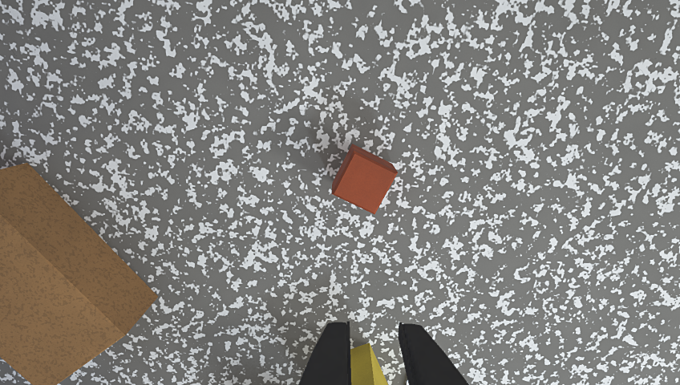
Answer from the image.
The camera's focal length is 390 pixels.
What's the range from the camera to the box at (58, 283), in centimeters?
~25.3 cm.

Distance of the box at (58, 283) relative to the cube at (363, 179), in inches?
~8.3 in.

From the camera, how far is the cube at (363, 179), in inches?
~10.0 in.

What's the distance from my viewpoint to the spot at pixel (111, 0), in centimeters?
~25.5 cm.

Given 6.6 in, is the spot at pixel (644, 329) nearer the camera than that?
No.

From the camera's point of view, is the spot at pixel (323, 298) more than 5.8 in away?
Yes.

